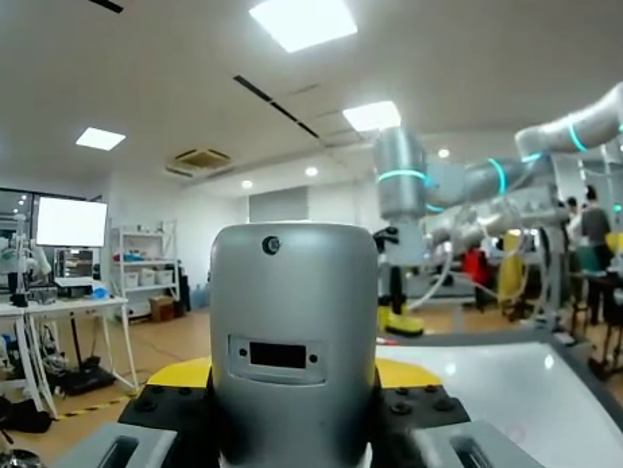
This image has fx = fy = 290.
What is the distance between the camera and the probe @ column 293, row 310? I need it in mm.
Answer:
71
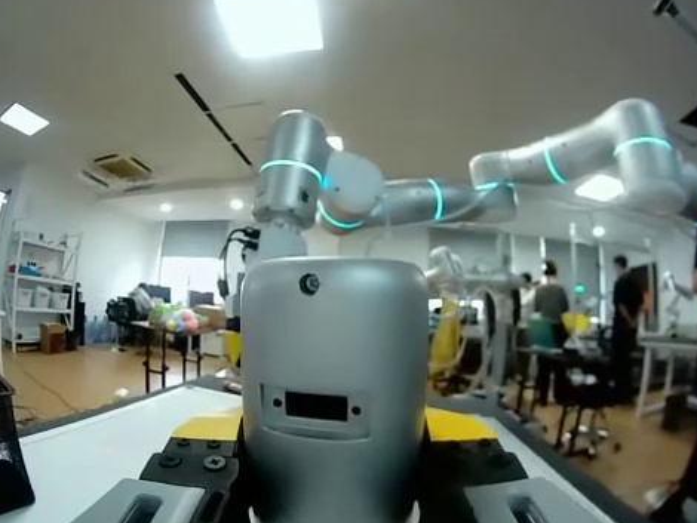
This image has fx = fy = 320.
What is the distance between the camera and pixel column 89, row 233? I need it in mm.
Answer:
3799
